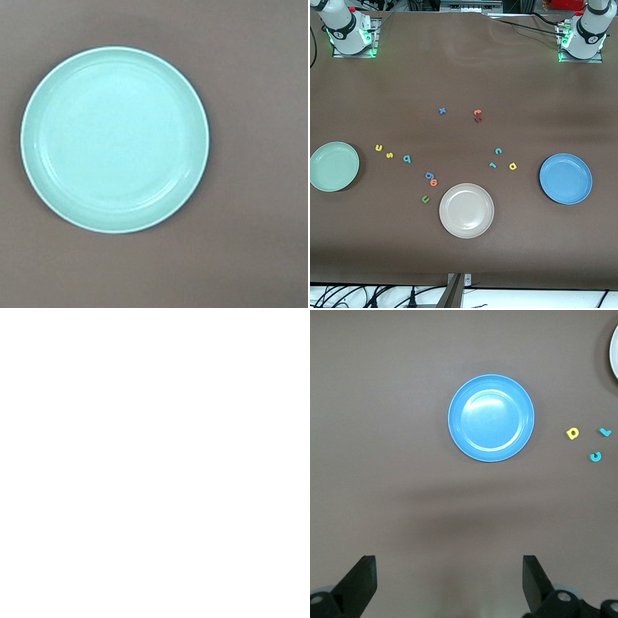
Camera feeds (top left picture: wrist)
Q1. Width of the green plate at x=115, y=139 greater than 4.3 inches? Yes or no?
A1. yes

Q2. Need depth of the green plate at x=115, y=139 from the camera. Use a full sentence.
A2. The green plate at x=115, y=139 sits 22.7 inches from the camera.

